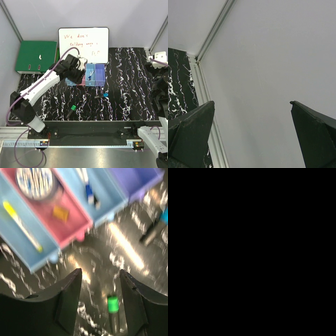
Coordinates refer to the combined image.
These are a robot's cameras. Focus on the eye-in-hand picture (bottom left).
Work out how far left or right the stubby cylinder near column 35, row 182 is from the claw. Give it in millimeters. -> Approximately 111 mm left.
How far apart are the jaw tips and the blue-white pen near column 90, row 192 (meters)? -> 0.194 m from the fingertips.
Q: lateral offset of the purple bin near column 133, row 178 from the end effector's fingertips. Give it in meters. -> Just about 0.070 m right.
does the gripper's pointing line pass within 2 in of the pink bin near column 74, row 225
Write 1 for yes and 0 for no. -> 0
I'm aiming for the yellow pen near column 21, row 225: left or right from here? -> Left, no doubt.
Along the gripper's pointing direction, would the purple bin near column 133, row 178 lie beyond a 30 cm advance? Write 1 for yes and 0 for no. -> 0
